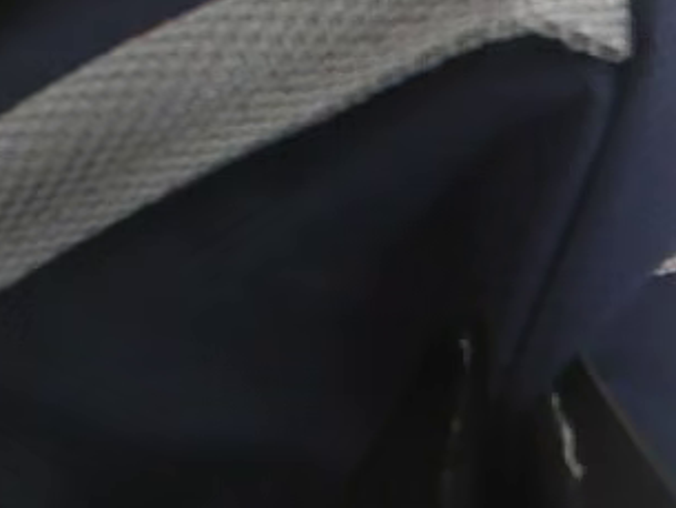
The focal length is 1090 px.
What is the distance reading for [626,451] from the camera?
0.299ft

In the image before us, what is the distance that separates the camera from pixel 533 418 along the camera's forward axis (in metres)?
0.098

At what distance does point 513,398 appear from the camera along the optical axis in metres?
0.103

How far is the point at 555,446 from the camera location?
0.092 meters

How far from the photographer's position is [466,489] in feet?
0.290
